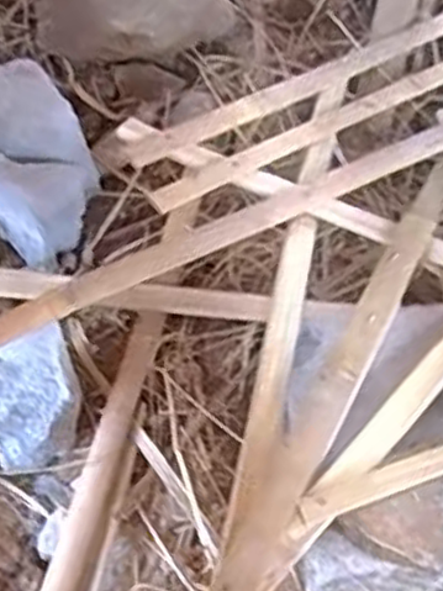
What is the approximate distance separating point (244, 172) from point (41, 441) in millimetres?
266

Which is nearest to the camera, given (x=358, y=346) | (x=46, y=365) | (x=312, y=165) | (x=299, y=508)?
(x=299, y=508)

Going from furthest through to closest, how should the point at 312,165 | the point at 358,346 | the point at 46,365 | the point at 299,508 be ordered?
1. the point at 312,165
2. the point at 46,365
3. the point at 358,346
4. the point at 299,508

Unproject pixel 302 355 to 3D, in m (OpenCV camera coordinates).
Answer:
(0.060, 0.045, 0.625)

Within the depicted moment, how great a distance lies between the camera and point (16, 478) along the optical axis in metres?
0.658

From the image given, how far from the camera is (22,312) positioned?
59.0cm

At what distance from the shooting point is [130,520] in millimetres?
636

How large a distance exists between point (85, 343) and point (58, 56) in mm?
330

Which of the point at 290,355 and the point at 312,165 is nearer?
the point at 290,355

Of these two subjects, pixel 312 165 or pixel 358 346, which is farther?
pixel 312 165

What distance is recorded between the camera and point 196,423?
26.69 inches

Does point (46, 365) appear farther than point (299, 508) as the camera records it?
Yes

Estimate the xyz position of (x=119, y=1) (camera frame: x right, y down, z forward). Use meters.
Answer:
(-0.101, -0.290, 0.857)

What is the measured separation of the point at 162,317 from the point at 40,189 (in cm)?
16.7

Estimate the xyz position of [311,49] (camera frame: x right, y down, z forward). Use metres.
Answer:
(0.096, -0.260, 0.915)

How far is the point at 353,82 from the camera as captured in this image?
0.785 meters

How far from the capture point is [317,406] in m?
0.554

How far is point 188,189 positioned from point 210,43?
27.1 centimetres

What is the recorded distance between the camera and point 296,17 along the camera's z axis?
95.8 centimetres

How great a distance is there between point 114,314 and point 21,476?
6.29 inches

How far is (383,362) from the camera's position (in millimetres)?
613

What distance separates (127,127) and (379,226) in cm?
22.6

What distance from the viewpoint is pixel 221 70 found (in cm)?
89.4
